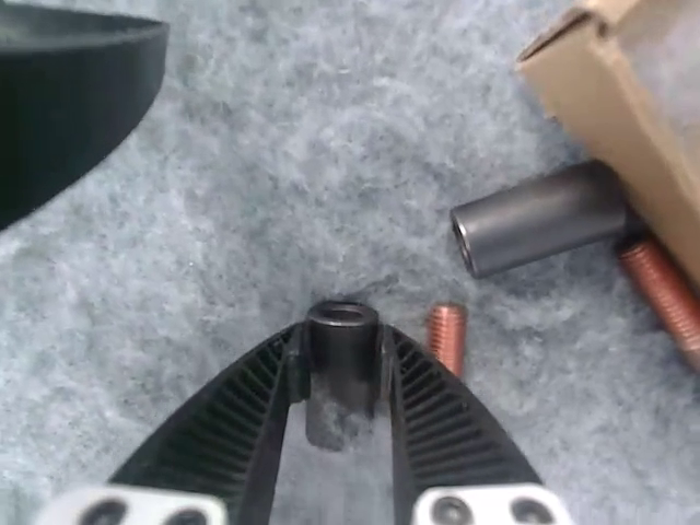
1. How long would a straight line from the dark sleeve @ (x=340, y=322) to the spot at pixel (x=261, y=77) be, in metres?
I get 0.062 metres.
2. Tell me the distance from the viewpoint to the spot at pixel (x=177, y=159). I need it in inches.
5.0 inches, roughly.
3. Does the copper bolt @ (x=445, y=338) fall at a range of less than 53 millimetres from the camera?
no
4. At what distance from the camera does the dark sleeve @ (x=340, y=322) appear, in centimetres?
11.6 centimetres.
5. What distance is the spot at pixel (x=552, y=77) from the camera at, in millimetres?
About 99 millimetres.
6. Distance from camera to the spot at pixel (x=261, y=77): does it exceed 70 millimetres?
yes
